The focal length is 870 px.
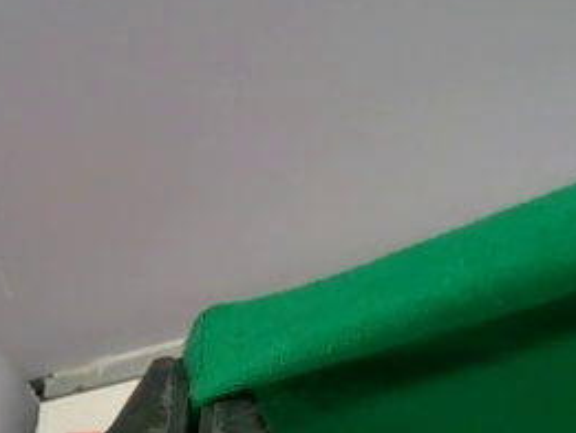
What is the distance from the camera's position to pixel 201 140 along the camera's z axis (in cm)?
65.6

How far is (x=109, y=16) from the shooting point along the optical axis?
580 mm

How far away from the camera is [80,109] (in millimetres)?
624

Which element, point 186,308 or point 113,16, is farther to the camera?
point 186,308

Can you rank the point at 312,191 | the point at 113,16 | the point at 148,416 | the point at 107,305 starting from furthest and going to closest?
the point at 107,305 → the point at 312,191 → the point at 113,16 → the point at 148,416

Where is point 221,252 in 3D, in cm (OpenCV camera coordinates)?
(-5.7, 3.2, 73.4)

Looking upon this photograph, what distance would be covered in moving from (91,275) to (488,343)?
625mm

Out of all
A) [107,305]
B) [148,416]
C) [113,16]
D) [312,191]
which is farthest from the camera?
[107,305]

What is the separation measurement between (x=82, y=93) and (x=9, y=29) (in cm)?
6.7

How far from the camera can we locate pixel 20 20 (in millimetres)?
574

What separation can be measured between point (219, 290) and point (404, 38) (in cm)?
27.6

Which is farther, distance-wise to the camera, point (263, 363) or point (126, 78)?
point (126, 78)

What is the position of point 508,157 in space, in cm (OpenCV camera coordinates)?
(17.5, -4.5, 70.2)

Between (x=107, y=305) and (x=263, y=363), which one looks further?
(x=107, y=305)

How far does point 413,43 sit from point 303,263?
22.1 cm

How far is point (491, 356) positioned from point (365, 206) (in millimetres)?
578

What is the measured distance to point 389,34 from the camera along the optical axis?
617 mm

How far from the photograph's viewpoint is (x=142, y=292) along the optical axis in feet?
2.47

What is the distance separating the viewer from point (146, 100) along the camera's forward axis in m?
0.63

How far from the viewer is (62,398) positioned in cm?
77.0

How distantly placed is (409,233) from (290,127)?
0.511 feet

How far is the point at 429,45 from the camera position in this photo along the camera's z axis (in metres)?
0.63

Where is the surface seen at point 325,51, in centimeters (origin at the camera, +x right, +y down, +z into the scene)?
(2.6, -11.4, 61.9)
